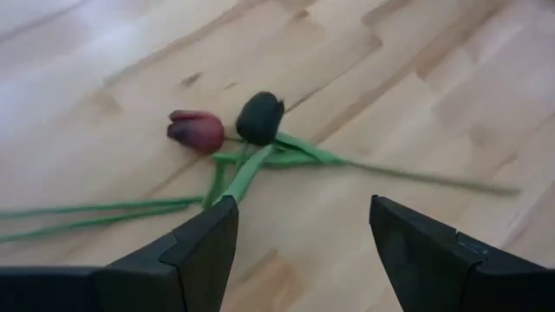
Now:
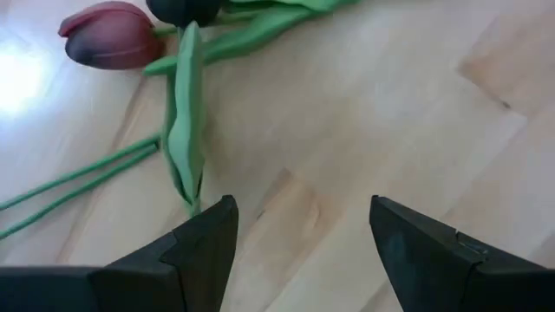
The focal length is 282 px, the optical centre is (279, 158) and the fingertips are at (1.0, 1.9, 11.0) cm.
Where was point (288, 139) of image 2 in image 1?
[280, 230]
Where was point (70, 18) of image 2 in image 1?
[182, 112]
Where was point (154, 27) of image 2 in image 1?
[224, 136]
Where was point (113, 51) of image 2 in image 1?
[197, 138]
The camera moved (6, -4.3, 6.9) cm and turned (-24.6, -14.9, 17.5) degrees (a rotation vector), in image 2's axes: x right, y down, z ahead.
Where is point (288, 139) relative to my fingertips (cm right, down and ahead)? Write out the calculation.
Match in image 1: (280, 230)
Lens distortion: small
Without the rotation = (280, 230) rotated by (24.6, 14.9, -17.5) degrees = (358, 93)
Shift in x = 358 - 288 = 70 px
Pixels from centre = 358 - 279 = 79 px
Depth = (focal length · move right - pixels from centre · move ahead) / shift = (282 · 6 - 79 · 6.9) / 70 = (1692 - 545.1) / 70 = 1146.9 / 70 = 16.4 cm
Right of the camera = (x - centre x) · depth / focal length = (288 - 279) · 16.4 / 282 = 0.5 cm
Down from the camera = (y - centre y) · depth / focal length = (139 - 158) · 16.4 / 282 = -1.1 cm
Offset = (right, down, depth) - fingertips = (0.5, -1.1, 16.4) - (1.0, 1.9, 11.0) = (-0.5, -3.0, 5.4) cm
Would closing now pinch that exact spot? no
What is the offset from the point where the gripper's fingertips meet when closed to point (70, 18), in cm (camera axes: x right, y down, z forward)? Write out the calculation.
Match in image 1: (182, 112)
Lens distortion: small
Without the rotation = (182, 112) rotated by (24.6, 14.9, -17.5) degrees = (221, 4)
Shift in x = 221 - 70 = 151 px
Pixels from centre = 221 - 279 = -58 px
Depth = (focal length · move right - pixels from centre · move ahead) / shift = (282 · 6 - (-58) · 6.9) / 151 = (1692 - (-400.2)) / 151 = 2092.2 / 151 = 13.9 cm
Right of the camera ≈ -10.5 cm
Down from the camera ≈ -7.1 cm
Offset = (right, down, depth) - fingertips = (-10.5, -7.1, 13.9) - (1.0, 1.9, 11.0) = (-11.5, -9.0, 2.9) cm
Would closing now pinch that exact spot? no
